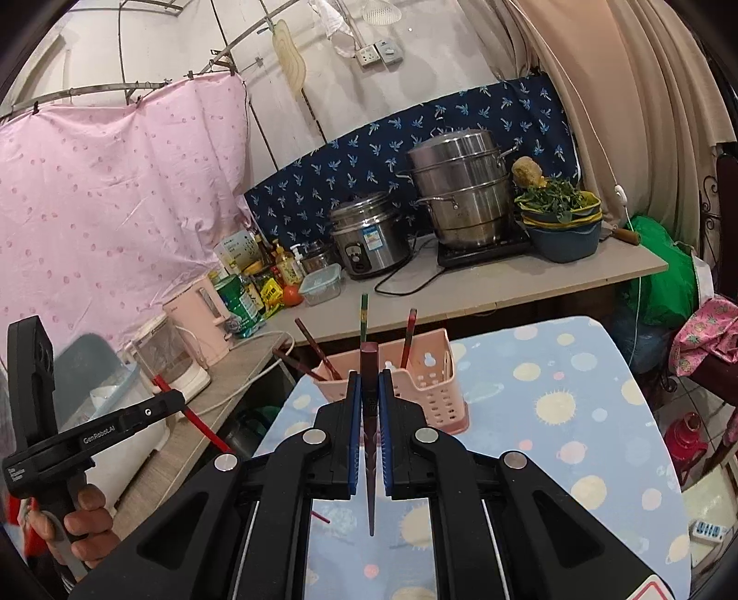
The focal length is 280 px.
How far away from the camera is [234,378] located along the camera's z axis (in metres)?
0.652

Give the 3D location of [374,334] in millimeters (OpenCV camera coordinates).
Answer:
(8, 60, 713)

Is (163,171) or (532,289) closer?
(532,289)

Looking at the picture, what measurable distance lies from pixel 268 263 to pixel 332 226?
0.407m

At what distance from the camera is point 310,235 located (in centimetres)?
130.3

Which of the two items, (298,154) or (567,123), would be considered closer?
(567,123)

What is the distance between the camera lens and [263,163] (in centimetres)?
122.5

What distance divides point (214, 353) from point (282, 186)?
801 millimetres

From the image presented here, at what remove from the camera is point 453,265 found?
797 millimetres

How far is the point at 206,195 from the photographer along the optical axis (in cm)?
99.8

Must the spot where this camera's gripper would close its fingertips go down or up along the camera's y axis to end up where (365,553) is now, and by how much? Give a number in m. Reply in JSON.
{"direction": "down", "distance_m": 0.263}

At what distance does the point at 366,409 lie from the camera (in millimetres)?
118

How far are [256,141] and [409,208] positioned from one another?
0.855 meters

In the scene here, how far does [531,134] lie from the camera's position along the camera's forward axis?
771 millimetres

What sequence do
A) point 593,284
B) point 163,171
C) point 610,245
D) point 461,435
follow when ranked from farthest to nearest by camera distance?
point 163,171
point 610,245
point 593,284
point 461,435

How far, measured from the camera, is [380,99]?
973mm

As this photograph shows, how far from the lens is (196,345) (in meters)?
0.735

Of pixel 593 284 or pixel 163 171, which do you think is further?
pixel 163 171

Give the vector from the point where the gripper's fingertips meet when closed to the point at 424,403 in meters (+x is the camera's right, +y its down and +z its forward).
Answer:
(0.068, 0.086, 0.228)

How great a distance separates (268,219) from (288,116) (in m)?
0.524

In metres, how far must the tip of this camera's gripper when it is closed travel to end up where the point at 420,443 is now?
0.057

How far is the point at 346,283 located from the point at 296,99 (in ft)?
3.001

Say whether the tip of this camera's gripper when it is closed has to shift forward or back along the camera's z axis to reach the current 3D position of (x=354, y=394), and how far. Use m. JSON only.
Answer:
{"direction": "back", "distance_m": 0.028}

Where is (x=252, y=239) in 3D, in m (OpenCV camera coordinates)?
(-0.583, -0.344, 1.286)

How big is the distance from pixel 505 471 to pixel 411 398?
0.302 meters

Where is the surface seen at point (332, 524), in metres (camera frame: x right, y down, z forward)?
(-0.053, 0.294, 0.309)

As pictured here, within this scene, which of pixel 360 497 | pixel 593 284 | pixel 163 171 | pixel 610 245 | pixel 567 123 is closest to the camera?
pixel 360 497
